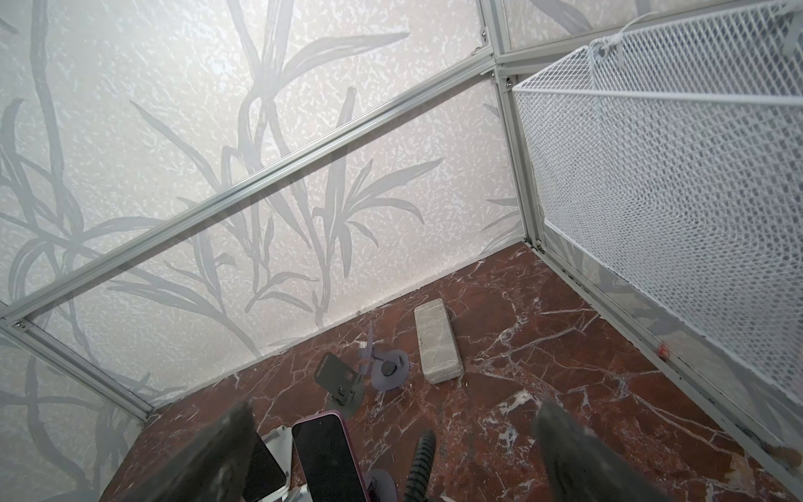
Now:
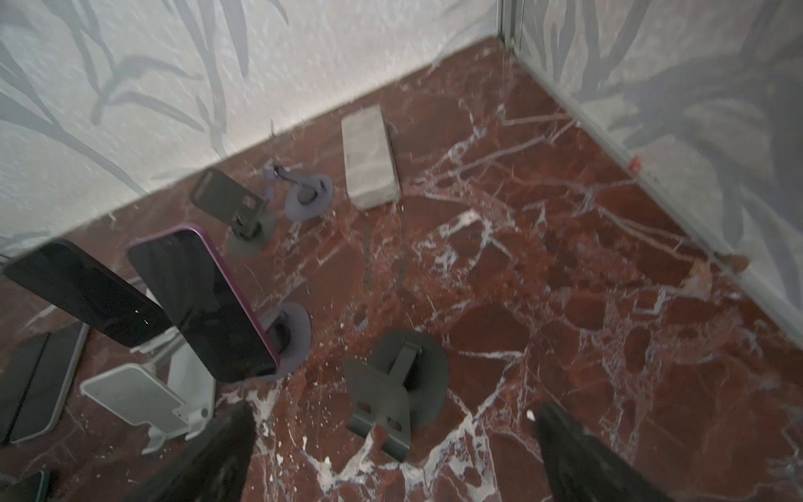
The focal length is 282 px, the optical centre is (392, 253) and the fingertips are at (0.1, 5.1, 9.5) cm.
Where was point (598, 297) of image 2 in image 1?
[651, 486]
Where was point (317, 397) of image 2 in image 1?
out of view
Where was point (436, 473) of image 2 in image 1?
out of view
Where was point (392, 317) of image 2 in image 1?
[466, 491]
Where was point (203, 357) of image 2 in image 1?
out of view
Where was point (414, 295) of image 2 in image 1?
[484, 471]
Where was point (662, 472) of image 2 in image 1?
out of view
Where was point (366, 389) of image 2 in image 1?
out of view
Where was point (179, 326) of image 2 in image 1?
[310, 488]
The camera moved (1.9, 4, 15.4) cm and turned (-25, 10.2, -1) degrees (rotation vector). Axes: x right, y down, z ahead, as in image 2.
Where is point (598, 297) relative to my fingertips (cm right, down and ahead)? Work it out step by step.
Same point in image 1: (651, 486)
Lens distortion: small, but non-square pixels can throw off triangulation
Estimated depth ≈ 26.2 cm
Right of the camera ≈ 19.2 cm
Down from the camera ≈ 3.8 cm
From the fingertips = (right, down, depth) − fingertips = (19.2, 3.8, 26.2) − (0.1, 5.1, 9.5) = (19.1, -1.3, 16.7) cm
Between the fingers? no
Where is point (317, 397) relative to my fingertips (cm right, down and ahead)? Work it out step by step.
Same point in image 1: out of view, so can't triangulate
Estimated depth ≈ 29.2 cm
Right of the camera ≈ -7.8 cm
Down from the camera ≈ 13.9 cm
From the fingertips = (right, down, depth) − fingertips = (-7.8, 13.9, 29.2) − (0.1, 5.1, 9.5) = (-7.9, 8.8, 19.7) cm
Between the fingers? no
